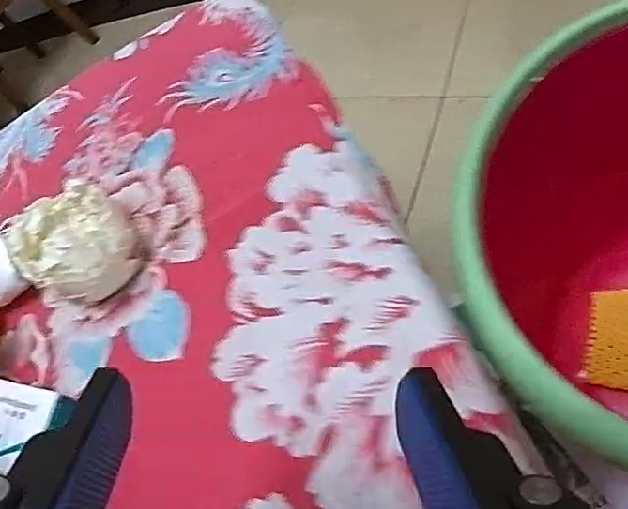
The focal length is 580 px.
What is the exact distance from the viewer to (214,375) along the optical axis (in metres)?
0.229

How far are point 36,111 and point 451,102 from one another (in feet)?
2.603

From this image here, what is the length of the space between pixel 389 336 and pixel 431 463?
115mm

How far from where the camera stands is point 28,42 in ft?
6.457

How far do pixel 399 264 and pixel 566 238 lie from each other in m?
0.233

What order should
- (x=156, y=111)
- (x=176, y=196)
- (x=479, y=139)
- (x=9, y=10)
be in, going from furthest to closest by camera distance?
(x=9, y=10) > (x=156, y=111) > (x=176, y=196) > (x=479, y=139)

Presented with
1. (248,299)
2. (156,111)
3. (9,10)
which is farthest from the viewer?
(9,10)

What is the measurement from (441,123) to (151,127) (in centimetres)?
76.7

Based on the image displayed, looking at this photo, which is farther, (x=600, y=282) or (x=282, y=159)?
(x=600, y=282)

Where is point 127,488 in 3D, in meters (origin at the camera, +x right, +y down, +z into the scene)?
(-0.074, 0.097, 0.213)

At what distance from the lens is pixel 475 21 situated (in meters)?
1.134

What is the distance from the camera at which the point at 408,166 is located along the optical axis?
100.0cm

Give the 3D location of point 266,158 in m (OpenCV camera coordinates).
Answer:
(-0.024, -0.049, 0.290)

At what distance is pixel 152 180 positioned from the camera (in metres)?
0.317

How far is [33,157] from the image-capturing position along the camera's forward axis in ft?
1.295

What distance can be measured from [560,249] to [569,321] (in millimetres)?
62

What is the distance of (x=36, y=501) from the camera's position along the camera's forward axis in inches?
2.83

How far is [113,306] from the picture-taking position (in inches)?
10.74

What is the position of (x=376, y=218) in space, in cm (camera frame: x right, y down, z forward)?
(2.7, -1.5, 24.4)

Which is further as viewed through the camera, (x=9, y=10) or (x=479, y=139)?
(x=9, y=10)

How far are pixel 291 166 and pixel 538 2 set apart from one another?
107.8cm

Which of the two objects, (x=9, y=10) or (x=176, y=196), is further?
(x=9, y=10)

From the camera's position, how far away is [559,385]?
7.64 inches
